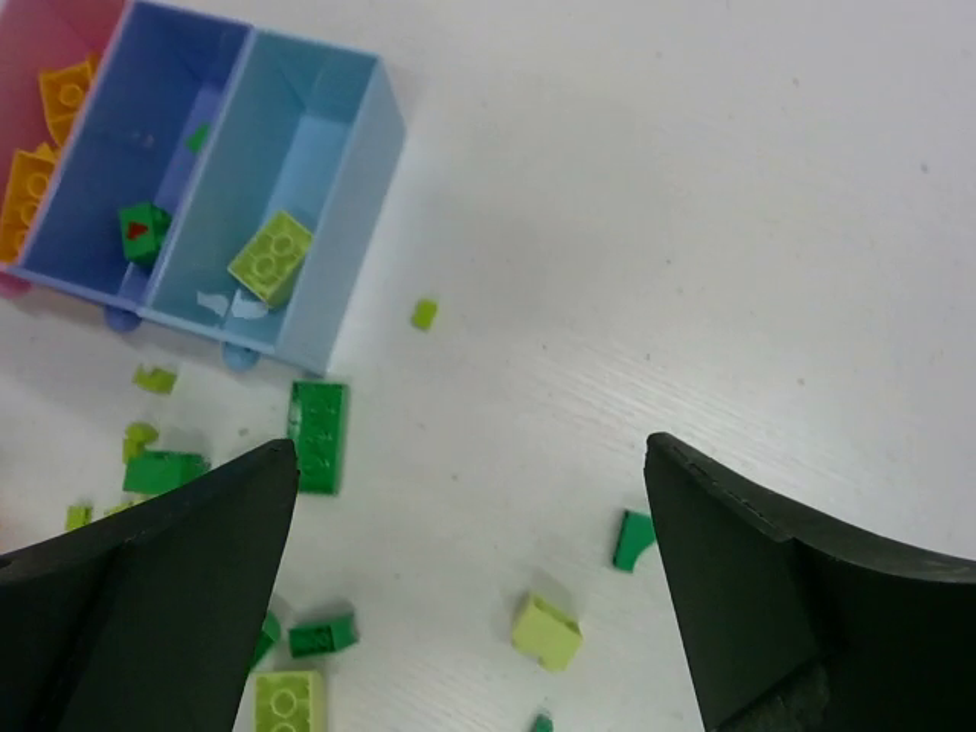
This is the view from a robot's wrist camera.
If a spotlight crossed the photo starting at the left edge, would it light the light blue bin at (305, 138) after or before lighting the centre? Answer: Before.
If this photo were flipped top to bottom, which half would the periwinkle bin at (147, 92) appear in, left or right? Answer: Left.
